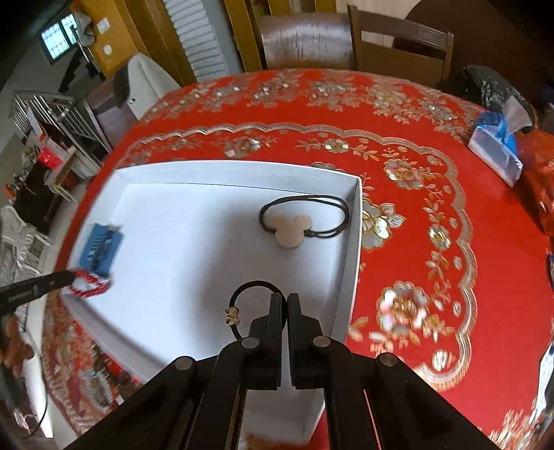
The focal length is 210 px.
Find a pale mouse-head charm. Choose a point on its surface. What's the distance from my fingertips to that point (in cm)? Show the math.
Where the fingertips would meet: at (281, 304), depth ~ 12.9 cm
Pale mouse-head charm: at (289, 232), depth ~ 18.0 cm
Ahead = object depth - fingertip depth = 18.0 - 12.9 = 5.1 cm
Right of the fingertips ~ 0.7 cm
Down from the fingertips ~ -4.8 cm
Total distance = sqrt(ahead**2 + right**2 + down**2) = sqrt(5.1**2 + 0.7**2 + (-4.8)**2) = 7.0 cm
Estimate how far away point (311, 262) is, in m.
0.173
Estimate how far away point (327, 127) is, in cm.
24.5
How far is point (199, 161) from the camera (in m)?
0.201
